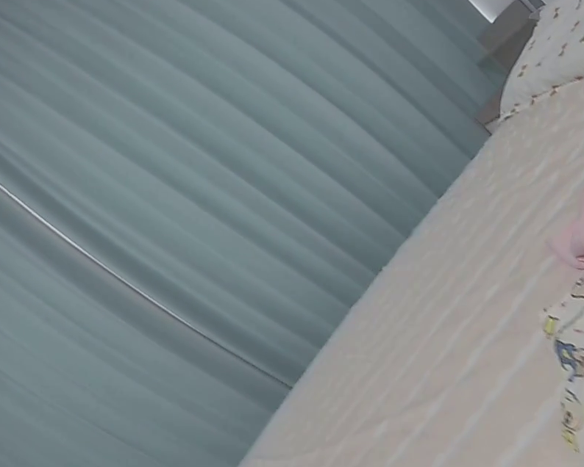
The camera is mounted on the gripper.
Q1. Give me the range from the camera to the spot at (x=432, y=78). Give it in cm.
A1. Estimated at 150 centimetres.

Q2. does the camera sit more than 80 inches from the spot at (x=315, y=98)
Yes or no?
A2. No.

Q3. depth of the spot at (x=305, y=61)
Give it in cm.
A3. The depth is 150 centimetres.

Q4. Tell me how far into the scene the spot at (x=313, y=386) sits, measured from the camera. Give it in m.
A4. The spot at (x=313, y=386) sits about 0.99 metres away.

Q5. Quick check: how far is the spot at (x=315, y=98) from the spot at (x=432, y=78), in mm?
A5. approx 466 millimetres

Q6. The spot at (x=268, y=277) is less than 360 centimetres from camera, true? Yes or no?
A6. Yes.

